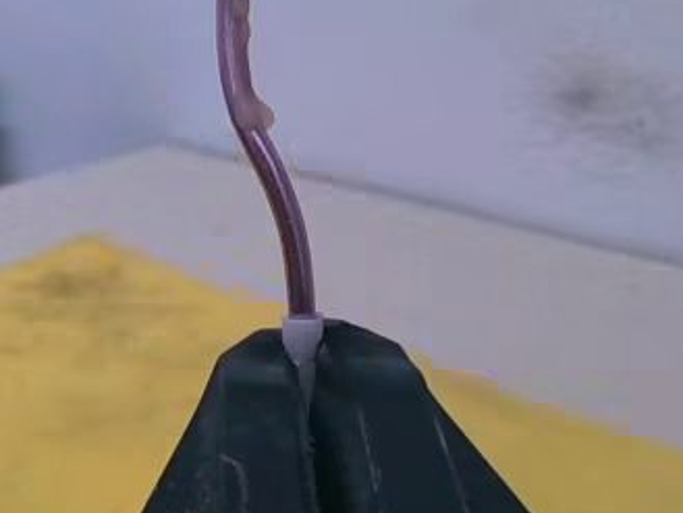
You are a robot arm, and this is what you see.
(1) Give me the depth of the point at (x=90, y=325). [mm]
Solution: About 440 millimeters
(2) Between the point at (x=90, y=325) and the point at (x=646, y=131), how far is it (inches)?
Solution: About 16 inches
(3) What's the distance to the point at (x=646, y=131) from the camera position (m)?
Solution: About 0.59 meters
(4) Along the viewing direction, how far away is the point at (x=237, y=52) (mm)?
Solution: About 100 millimeters
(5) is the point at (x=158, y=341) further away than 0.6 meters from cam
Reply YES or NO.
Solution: NO
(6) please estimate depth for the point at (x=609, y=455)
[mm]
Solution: About 358 millimeters
